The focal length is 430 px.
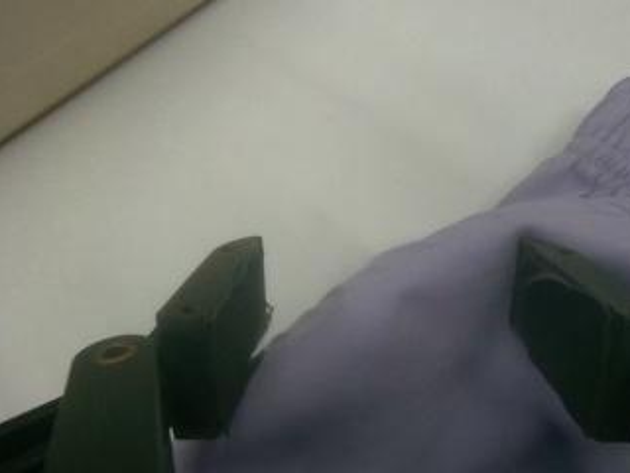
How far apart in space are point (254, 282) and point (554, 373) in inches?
2.46

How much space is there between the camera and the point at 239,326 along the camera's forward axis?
84 mm

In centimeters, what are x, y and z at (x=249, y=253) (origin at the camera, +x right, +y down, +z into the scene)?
(-1.4, 0.4, 9.3)

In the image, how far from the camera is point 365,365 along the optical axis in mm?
93

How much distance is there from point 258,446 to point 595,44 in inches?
7.17

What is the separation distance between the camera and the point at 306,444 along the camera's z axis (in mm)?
92

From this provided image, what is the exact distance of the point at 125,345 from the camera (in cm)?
6.8

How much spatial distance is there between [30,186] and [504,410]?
0.189 meters

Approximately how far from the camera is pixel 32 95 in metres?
0.187

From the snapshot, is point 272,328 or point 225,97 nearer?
point 272,328

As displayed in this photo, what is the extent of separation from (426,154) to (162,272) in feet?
0.331

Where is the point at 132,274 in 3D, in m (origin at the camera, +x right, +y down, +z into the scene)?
(-0.063, 0.013, 0.153)

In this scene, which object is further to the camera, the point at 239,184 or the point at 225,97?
the point at 225,97

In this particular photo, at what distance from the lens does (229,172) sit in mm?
165

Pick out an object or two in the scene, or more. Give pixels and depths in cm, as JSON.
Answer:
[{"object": "shorts", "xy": [406, 363], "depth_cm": 9.4}, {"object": "white cover", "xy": [278, 119], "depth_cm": 17.2}]

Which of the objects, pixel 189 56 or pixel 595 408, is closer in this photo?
pixel 595 408

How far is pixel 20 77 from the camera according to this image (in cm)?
18.0

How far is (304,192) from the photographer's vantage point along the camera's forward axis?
6.07 inches
